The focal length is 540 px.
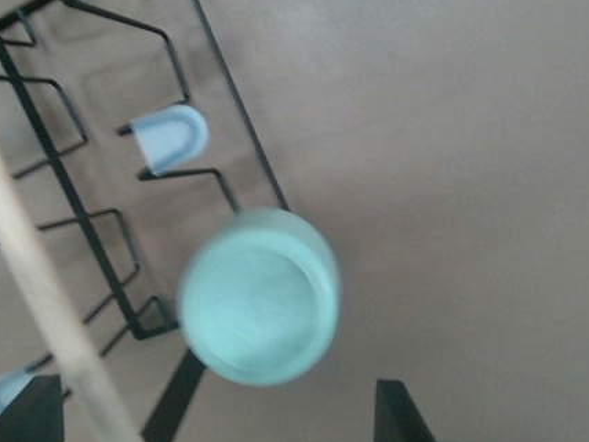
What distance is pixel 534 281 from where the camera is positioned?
1.135 ft

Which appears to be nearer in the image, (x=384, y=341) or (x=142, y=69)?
(x=142, y=69)

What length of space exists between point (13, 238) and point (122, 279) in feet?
0.69

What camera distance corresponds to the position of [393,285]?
352 mm

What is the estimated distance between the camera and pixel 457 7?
310 millimetres

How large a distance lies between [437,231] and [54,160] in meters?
0.25

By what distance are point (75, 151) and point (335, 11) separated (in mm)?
188

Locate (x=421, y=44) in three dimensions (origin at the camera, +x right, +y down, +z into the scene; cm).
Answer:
(7.4, -10.4, 31.6)

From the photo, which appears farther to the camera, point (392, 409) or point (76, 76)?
point (76, 76)

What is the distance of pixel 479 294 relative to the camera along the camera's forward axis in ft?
1.15

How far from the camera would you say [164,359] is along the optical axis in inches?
14.70

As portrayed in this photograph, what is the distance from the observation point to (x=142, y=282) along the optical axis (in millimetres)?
361

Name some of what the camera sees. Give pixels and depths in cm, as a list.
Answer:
- pale green plastic cup [258,297]: 20.4 cm

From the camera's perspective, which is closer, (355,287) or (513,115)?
(513,115)

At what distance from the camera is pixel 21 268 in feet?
0.53

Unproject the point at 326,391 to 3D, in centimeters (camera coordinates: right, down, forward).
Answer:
(2.1, 11.6, 37.3)

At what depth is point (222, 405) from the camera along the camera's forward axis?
380 millimetres

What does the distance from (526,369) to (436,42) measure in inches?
8.54
